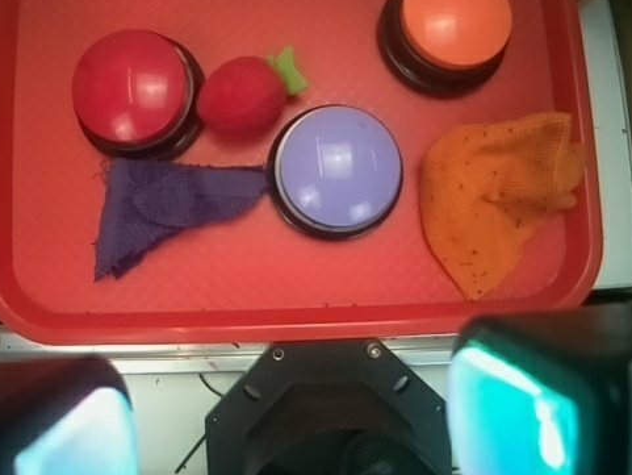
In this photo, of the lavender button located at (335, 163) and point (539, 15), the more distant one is point (539, 15).
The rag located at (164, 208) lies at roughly 27.6 cm from the camera.
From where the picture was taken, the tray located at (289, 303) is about 29.1 cm away.
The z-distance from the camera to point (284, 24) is 30.0 cm.
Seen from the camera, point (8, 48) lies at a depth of 27.9 cm.
